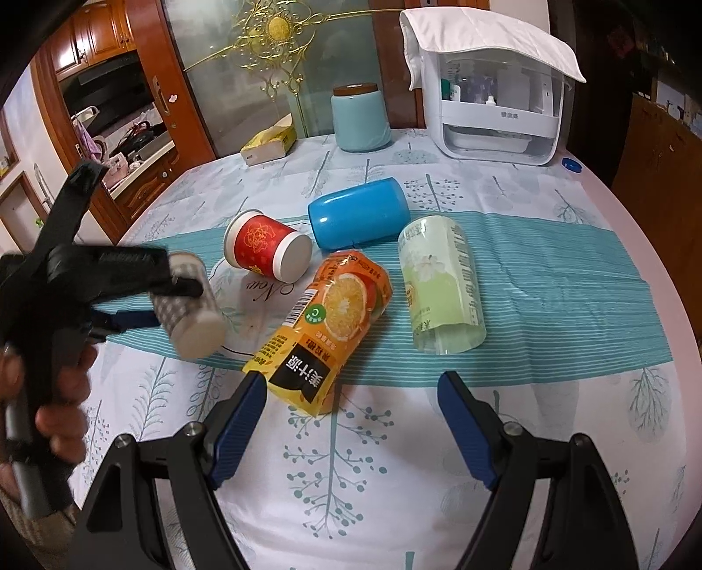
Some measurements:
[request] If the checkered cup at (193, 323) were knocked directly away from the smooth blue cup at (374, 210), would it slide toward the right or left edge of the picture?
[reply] left
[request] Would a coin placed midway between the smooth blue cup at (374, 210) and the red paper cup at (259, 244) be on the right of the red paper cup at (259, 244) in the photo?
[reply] yes
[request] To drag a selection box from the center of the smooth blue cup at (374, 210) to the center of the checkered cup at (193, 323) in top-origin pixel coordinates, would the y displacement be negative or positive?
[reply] positive
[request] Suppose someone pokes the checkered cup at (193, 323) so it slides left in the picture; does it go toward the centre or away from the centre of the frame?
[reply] away from the centre
